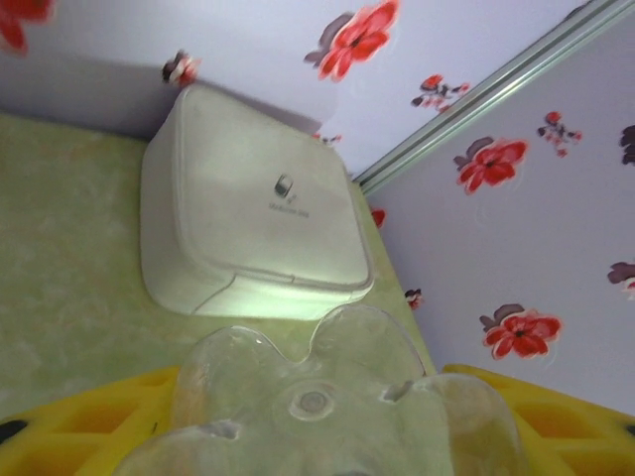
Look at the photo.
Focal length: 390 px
Estimate how far from the lens the point at 302,103 is. Report lengths in inches.
About 20.6 in

Tell me the distance from the viewpoint to the point at 589,317. Report lengths in inches.
About 21.5 in

What's the distance from my viewpoint to the point at 413,211 in inches?
About 29.0 in

Report the depth value at the point at 322,158. Report lengths in inches.
About 20.7 in

Work out which of the point at 597,47 and the point at 53,169 is closer to the camera.
The point at 53,169

Depth reading at the point at 30,281 in inches?
About 12.3 in

